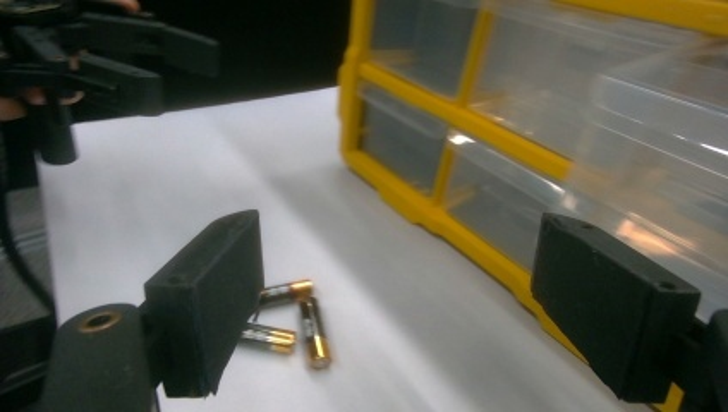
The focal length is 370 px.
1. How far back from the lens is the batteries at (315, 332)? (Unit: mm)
About 241 mm.
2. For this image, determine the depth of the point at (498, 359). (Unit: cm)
About 25.2 cm.
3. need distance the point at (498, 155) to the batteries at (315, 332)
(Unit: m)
About 0.176 m.
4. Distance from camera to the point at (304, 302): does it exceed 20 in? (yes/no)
No.
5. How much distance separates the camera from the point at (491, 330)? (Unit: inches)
About 10.7 in.
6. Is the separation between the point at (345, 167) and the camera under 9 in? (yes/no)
No.
